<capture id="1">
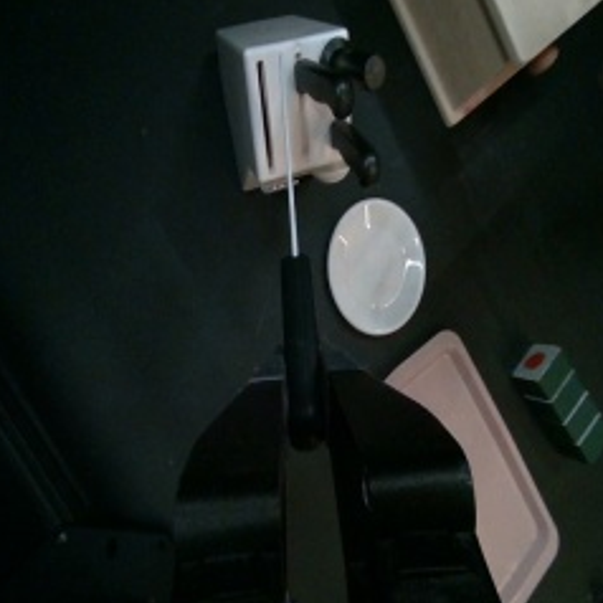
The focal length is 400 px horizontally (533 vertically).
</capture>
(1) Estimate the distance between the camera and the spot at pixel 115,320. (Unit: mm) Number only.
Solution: 341
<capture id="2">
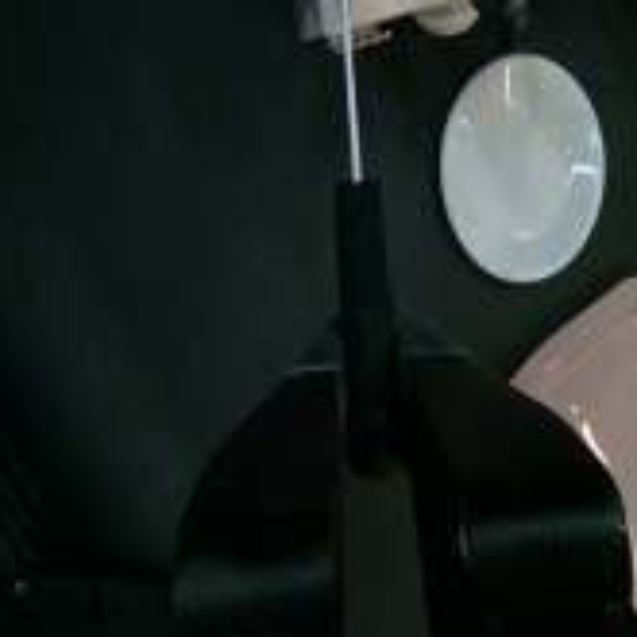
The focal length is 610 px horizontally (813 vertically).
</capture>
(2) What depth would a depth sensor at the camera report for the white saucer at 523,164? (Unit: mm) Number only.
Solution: 330
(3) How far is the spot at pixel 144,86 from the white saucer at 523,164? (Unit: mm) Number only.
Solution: 211
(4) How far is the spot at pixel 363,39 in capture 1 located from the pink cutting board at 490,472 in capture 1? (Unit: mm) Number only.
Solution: 340
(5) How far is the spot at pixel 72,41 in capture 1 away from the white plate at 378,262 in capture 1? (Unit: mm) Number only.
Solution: 309
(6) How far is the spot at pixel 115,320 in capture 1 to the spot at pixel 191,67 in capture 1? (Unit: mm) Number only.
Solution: 182
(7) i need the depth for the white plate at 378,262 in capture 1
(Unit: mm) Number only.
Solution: 375
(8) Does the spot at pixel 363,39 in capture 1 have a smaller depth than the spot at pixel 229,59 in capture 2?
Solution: No.
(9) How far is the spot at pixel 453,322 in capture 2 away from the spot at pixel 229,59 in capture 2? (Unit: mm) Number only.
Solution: 166
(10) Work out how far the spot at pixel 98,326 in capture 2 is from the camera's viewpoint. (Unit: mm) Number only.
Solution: 340
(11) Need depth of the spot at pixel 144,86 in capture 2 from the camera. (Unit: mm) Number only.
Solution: 326
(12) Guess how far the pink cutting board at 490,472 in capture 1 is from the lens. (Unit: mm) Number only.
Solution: 392
